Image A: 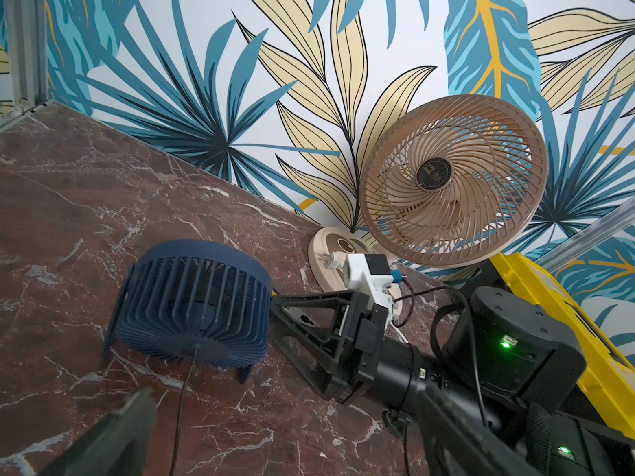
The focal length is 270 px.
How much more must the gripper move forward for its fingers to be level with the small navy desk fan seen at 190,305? Moving straight along its axis, the tool tip reaches the level of the small navy desk fan seen at 190,305 after 100 millimetres.
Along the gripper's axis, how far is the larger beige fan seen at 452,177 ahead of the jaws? The remaining forward travel before the fingers are even with the larger beige fan seen at 452,177 is 313 millimetres.
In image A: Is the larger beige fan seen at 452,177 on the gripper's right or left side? The larger beige fan seen at 452,177 is positioned to the gripper's right.
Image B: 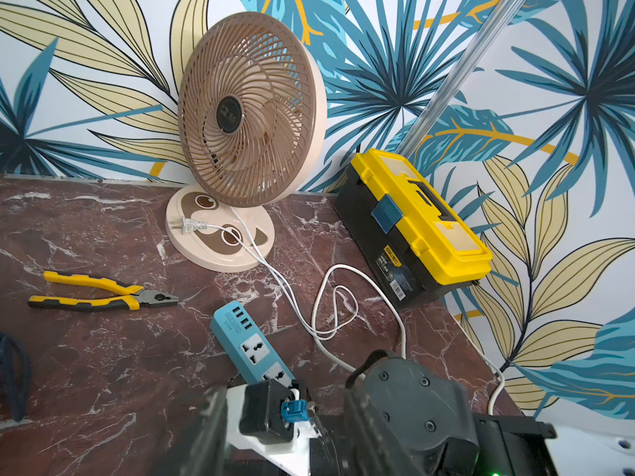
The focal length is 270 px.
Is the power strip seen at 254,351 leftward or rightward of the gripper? To grasp the power strip seen at 254,351, the jaws have to slide left.
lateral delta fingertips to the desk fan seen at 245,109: Lining my fingers up with the desk fan seen at 245,109 takes a sideways move of 52 millimetres to the left.
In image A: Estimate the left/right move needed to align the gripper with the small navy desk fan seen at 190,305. Measured sideways from the fingers, the position of the small navy desk fan seen at 190,305 is 70 millimetres to the left.
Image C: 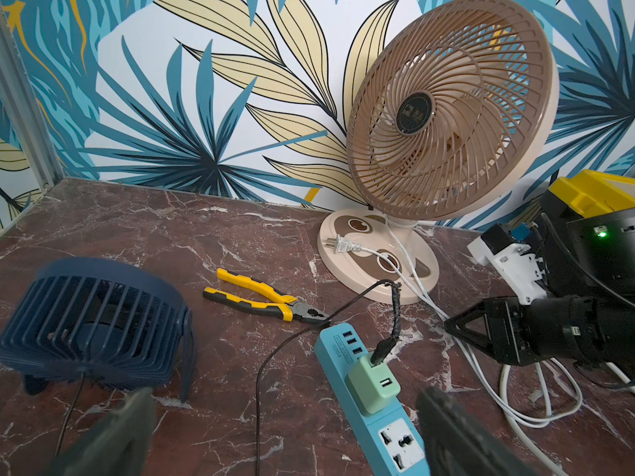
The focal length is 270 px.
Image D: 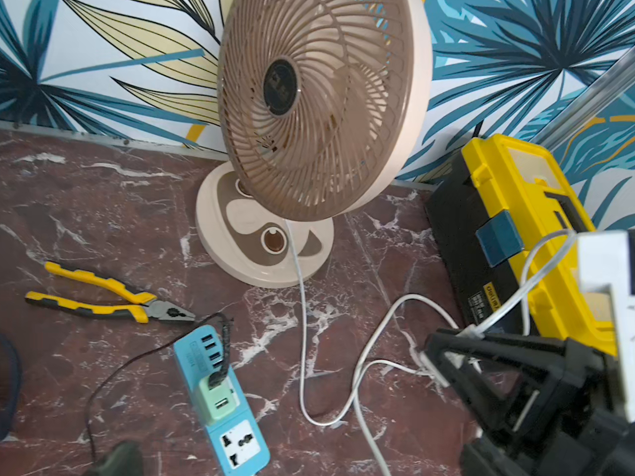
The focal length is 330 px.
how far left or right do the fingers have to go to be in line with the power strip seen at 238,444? Centering the tool tip on the power strip seen at 238,444 calls for a sideways translation of 66 millimetres to the left.
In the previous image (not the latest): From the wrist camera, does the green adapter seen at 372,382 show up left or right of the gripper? Compared with the jaws, the green adapter seen at 372,382 is off to the right.
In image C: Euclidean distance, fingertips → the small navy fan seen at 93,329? The distance separating the small navy fan seen at 93,329 from the fingertips is 165 millimetres.
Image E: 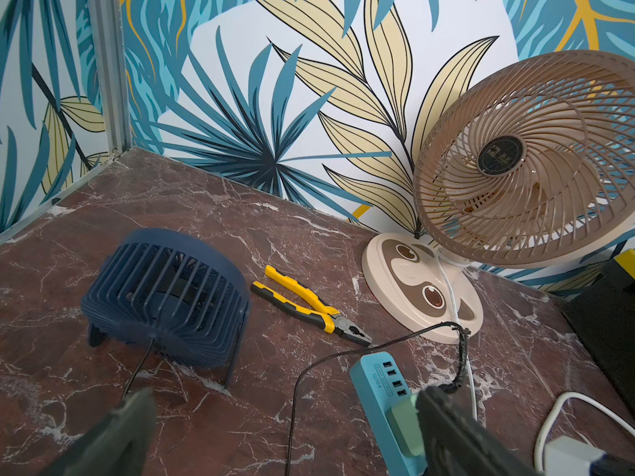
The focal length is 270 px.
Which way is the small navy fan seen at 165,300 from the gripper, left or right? In this image, the small navy fan seen at 165,300 sits on the gripper's left.
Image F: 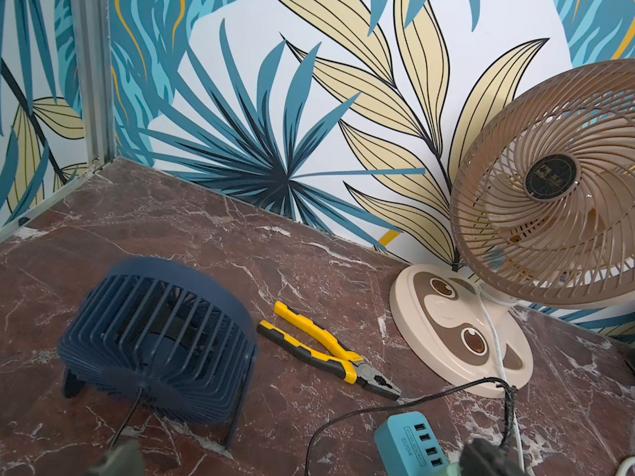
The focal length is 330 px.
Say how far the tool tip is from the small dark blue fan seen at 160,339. The separation between the fingertips and the small dark blue fan seen at 160,339 measures 138 millimetres.
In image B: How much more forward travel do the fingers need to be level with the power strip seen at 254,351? Along the gripper's pointing direction, the power strip seen at 254,351 lies ahead of the fingertips by 228 millimetres.
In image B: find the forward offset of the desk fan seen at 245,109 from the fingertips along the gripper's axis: Counting only the direction the gripper points, the desk fan seen at 245,109 is ahead of the jaw tips by 340 millimetres.
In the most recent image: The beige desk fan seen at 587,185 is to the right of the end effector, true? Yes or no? yes
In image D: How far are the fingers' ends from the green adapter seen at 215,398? The gap from the gripper tips to the green adapter seen at 215,398 is around 251 millimetres.
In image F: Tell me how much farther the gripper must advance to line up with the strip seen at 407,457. The strip seen at 407,457 lies ahead of the gripper tips, along the gripper axis, by 138 millimetres.
